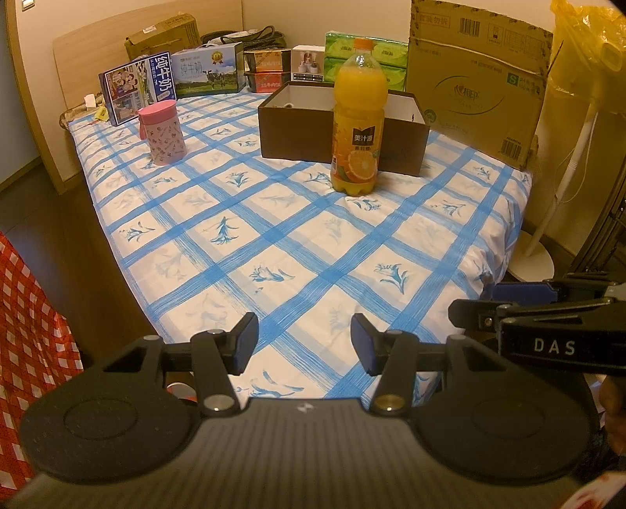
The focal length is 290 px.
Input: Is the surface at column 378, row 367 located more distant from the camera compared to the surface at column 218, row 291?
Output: no
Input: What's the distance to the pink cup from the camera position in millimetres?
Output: 563 mm
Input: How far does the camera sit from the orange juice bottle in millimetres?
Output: 425 mm
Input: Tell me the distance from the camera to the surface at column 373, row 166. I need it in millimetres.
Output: 490 mm
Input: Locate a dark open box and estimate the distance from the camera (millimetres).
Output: column 297, row 137, 564 mm
